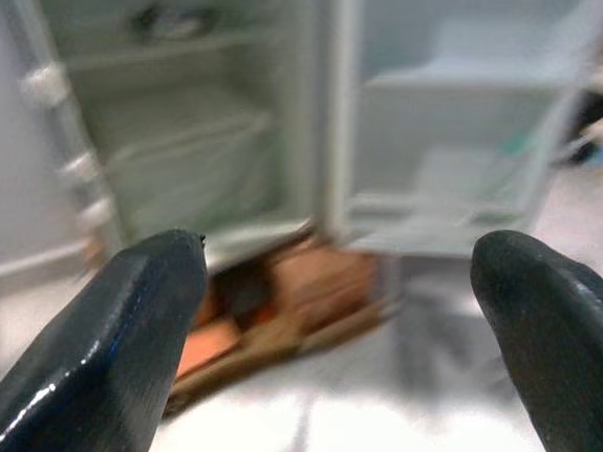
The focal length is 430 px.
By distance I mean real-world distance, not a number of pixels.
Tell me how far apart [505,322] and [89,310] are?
0.077 meters

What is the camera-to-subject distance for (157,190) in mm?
832

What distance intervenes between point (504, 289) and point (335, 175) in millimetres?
760

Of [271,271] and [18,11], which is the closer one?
[18,11]

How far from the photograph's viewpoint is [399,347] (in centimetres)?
99.8

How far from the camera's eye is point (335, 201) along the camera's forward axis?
869 mm

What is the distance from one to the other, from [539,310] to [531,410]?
2.0cm

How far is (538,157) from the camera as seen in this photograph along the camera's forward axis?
2.449 ft

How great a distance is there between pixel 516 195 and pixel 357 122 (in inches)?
13.64

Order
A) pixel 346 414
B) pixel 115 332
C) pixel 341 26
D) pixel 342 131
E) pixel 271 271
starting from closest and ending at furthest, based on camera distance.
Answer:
pixel 115 332
pixel 341 26
pixel 342 131
pixel 346 414
pixel 271 271

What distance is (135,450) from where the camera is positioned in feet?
0.230

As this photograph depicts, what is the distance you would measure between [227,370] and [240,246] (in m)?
0.264

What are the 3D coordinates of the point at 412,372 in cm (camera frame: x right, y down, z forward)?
(24.7, 32.7, 94.6)

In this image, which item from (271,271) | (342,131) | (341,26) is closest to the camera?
(341,26)

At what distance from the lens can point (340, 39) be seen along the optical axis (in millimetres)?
654

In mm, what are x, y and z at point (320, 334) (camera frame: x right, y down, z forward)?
(42, 243, 962)

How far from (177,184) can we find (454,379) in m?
0.722

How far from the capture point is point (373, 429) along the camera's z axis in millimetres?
852

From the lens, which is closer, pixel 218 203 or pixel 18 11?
pixel 18 11

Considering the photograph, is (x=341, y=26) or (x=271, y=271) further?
(x=271, y=271)

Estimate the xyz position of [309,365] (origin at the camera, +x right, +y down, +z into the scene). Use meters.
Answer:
(0.018, 0.313, 0.961)

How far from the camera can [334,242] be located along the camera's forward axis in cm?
94.4

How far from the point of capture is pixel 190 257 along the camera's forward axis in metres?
0.089
